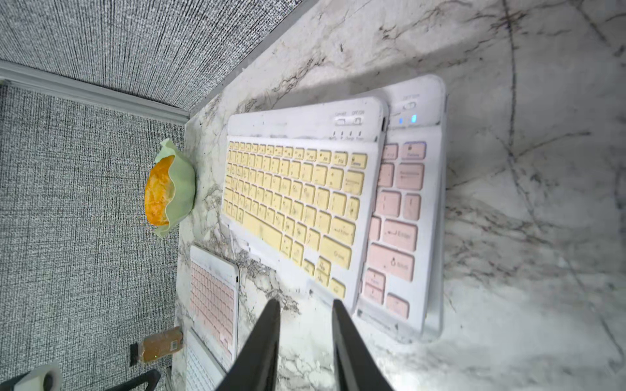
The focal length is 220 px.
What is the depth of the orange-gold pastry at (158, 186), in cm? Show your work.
Physical size ≈ 13.8 cm
Opposite edges: (158, 225), (159, 161)
Apparent size = √((159 - 158)² + (225 - 161)²) = 64 px
Depth = focal length × physical size / apparent size = 220 × 13.8 / 64 = 47.4 cm
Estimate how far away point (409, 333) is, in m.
0.13
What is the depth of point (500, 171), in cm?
12.1
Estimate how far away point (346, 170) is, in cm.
16.0
